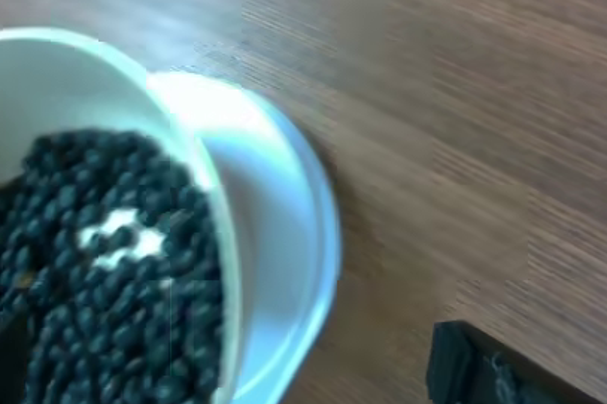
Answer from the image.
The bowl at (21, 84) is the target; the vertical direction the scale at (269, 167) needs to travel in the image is up.
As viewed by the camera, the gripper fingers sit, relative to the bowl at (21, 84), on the right.
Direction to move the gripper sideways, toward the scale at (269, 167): right.
